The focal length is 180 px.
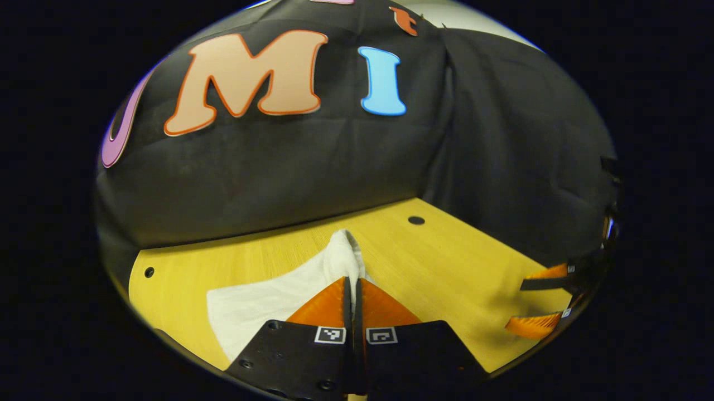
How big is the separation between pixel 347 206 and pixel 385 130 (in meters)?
0.274

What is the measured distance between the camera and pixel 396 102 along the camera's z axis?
0.430 meters

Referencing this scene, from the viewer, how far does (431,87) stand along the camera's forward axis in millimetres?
477

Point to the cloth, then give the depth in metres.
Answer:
(343, 253), 0.164 metres

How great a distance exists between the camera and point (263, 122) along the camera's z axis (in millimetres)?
295

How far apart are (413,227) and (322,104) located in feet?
1.437

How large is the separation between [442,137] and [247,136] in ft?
2.154

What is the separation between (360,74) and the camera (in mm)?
334

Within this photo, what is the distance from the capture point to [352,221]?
20.57 inches

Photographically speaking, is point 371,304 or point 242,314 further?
point 242,314

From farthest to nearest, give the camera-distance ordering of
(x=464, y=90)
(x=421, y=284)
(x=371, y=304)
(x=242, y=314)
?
(x=464, y=90), (x=421, y=284), (x=242, y=314), (x=371, y=304)

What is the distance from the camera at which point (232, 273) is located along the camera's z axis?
295 millimetres

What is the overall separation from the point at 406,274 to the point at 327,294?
270 mm

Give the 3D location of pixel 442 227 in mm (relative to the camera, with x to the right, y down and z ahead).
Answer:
(257, 80, 485)

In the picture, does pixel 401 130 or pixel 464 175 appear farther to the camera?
pixel 464 175

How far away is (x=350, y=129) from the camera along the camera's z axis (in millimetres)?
407

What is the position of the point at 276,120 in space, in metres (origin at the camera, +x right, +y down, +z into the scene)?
(-0.166, -0.199, 0.308)

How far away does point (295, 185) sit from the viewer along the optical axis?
1.320 ft
